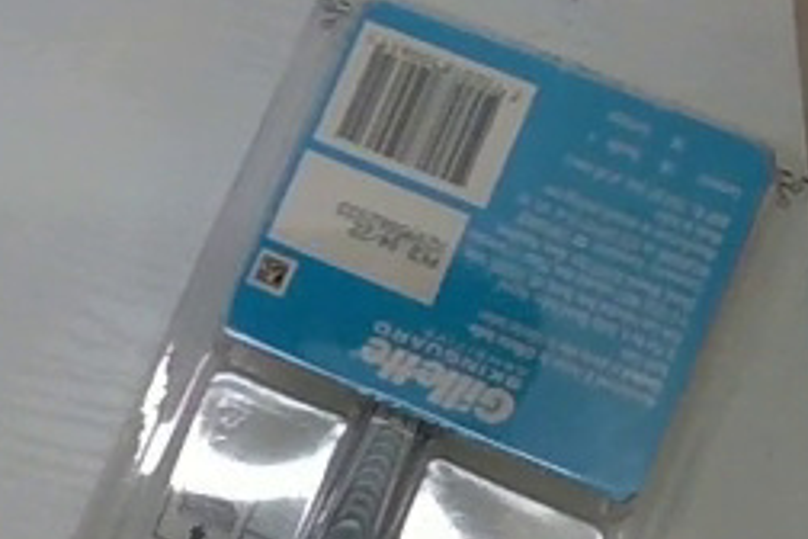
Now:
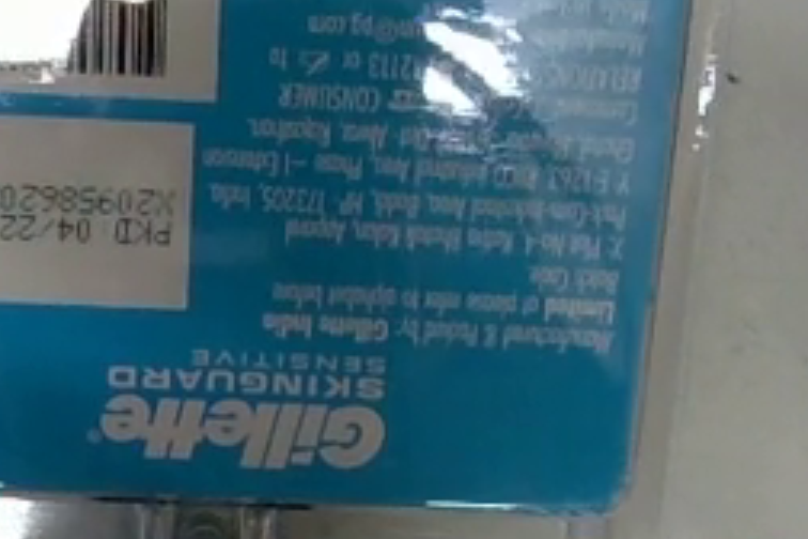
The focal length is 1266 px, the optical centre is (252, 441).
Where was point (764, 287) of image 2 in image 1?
[787, 416]
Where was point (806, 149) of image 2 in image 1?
out of view
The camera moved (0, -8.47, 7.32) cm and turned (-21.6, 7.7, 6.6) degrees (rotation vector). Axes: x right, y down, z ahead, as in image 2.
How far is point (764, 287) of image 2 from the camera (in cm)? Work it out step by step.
Match in image 1: (787, 416)
Lens distortion: small
With the camera's turn undone = (787, 416) rotated by (21.6, -7.7, -6.6) degrees = (598, -132)
Parallax in y = -132 − 287 = -419 px
Pixels from centre = -132 − 441 = -573 px
Depth = (focal length × move down − pixels from centre × move ahead) ÷ parallax = (1266 × (-8.47) − (-573) × 7.32) ÷ (-419) = (-10723.02 − (-4194.36)) ÷ (-419) = -6528.66 ÷ (-419) = 15.6 cm
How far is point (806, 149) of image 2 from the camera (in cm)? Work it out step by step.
Match in image 1: out of view, so can't triangulate
Depth ≈ 15.1 cm
